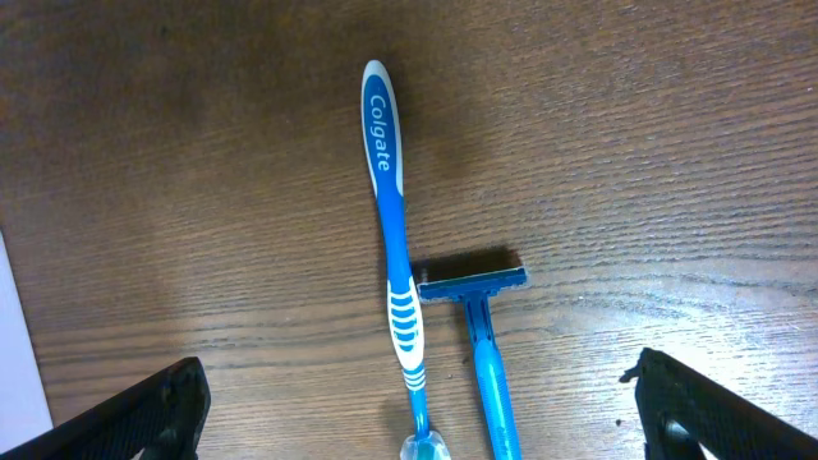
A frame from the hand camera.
> How far in the gripper's pointing direction does the toothbrush lie beyond the fingertips? Roughly is fine.
about 58 mm
